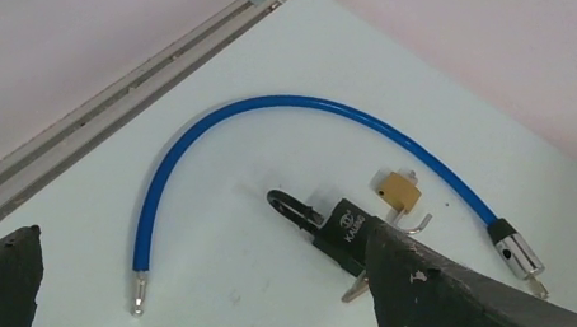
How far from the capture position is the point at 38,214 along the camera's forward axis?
38.9 cm

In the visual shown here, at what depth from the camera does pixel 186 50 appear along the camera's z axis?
61.7 centimetres

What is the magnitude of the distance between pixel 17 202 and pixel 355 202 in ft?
0.992

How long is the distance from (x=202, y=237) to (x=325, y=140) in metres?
0.189

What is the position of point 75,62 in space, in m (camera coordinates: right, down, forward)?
(-0.189, -0.089, 0.466)

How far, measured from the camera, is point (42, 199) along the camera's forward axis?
0.398 meters

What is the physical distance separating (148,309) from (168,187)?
0.112m

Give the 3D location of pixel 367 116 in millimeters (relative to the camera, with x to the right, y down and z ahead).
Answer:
(83, -50, 608)

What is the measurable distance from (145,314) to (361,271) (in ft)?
0.607

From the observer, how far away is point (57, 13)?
40.0 cm

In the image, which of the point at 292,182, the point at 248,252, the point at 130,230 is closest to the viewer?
the point at 130,230

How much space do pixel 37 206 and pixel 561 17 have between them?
0.594 m

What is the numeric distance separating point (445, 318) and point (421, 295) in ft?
0.038

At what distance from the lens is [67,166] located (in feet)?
1.421

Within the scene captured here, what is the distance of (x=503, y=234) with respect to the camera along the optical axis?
56.1 centimetres

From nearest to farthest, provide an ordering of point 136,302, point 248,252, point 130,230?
1. point 136,302
2. point 130,230
3. point 248,252

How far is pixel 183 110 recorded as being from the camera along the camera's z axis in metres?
0.515

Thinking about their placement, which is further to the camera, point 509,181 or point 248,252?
point 509,181

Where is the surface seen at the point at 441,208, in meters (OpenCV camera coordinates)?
(0.151, 0.045, 0.576)

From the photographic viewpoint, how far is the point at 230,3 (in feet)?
2.321

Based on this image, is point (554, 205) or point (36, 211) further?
point (554, 205)

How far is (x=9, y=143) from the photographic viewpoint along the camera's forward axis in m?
0.445

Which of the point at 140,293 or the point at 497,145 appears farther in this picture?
the point at 497,145
